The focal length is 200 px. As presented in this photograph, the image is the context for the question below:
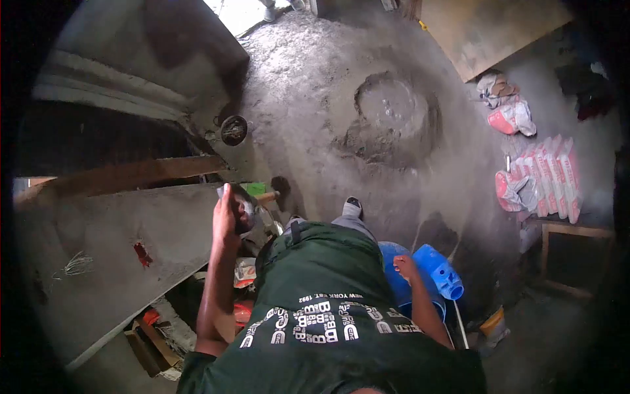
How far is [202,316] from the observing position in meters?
0.31

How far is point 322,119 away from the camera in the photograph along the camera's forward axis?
1317 millimetres

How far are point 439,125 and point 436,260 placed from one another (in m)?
0.94

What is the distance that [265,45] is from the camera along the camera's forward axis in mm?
1248

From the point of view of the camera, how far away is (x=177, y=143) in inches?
47.26

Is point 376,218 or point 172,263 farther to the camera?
point 376,218

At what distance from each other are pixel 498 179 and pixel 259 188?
77.27 inches

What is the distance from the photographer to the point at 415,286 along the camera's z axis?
51.0 cm

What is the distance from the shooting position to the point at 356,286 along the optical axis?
33.3 cm

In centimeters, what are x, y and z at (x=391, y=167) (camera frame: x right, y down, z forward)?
(47.5, -20.2, 129.1)

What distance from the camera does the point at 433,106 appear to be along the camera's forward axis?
1.19 metres

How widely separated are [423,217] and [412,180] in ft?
0.98

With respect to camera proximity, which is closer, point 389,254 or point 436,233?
point 389,254

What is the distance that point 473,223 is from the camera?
127.4 centimetres

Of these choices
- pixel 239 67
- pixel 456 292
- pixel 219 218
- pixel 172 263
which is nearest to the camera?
pixel 219 218

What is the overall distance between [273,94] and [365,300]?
1453mm

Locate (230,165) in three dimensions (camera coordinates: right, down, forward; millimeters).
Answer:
(-681, -242, 1385)

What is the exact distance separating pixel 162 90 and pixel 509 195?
2812mm

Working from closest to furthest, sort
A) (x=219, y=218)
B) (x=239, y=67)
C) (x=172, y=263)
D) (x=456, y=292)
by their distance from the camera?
(x=219, y=218) < (x=172, y=263) < (x=456, y=292) < (x=239, y=67)

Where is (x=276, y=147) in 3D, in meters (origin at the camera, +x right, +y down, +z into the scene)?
(-0.314, -0.353, 1.374)

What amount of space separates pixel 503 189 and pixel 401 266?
4.500ft

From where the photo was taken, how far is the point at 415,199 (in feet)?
4.41

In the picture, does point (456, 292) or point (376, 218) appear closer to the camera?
point (456, 292)
